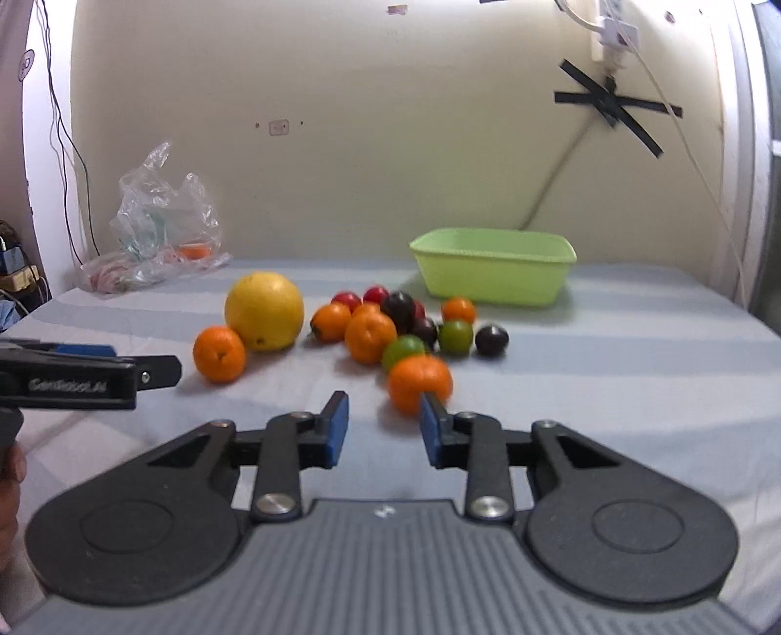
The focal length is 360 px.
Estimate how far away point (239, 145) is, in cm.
54.2
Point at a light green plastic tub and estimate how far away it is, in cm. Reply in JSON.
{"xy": [481, 265], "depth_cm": 34.2}
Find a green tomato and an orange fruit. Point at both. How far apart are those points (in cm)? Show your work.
Green tomato: pixel (408, 345), depth ≈ 24.7 cm
Orange fruit: pixel (218, 349), depth ≈ 24.7 cm
Offset across the image ≈ 13.7 cm
Depth offset = 24.7 - 24.7 = 0.0 cm
Total distance = sqrt(offset across the image^2 + depth offset^2) = sqrt(13.7^2 + 0.0^2) = 13.7 cm
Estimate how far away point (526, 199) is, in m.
0.503
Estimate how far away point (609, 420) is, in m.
0.190
